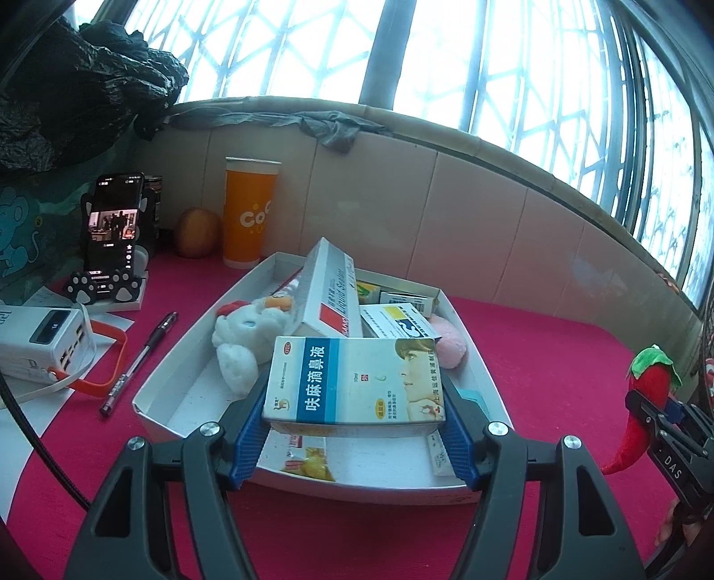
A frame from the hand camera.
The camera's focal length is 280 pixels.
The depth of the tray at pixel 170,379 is one hundred fifty-three millimetres.
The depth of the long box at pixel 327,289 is one hundred eighty-seven millimetres.
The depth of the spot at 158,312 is two hundred fifty millimetres.
